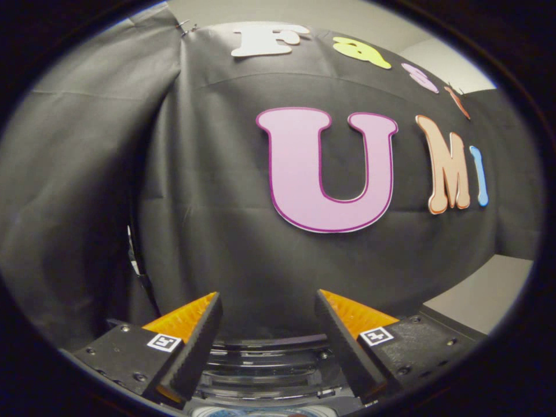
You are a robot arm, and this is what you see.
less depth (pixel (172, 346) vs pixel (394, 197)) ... pixel (172, 346)
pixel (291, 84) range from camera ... 356 mm
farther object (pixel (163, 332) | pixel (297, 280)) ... pixel (297, 280)
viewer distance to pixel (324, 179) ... 375 mm
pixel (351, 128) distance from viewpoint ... 365 mm
